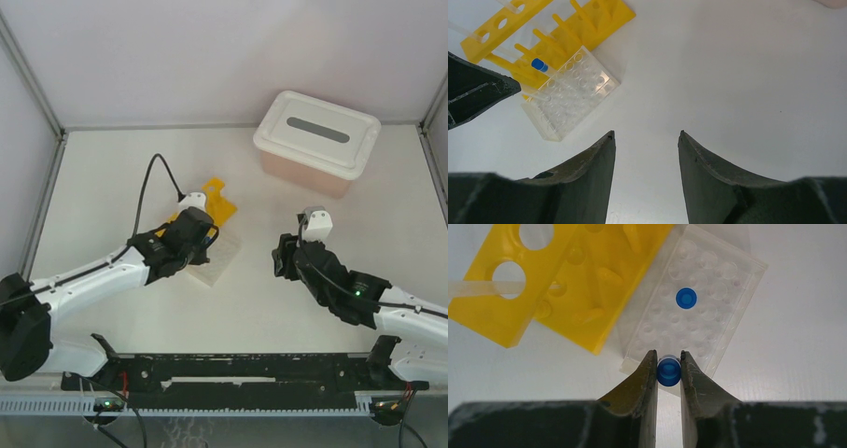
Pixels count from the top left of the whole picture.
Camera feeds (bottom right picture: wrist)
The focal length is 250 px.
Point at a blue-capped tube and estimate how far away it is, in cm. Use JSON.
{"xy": [668, 369], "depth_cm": 12.6}
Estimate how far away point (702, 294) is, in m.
0.24
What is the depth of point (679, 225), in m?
0.23
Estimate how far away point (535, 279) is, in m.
0.14
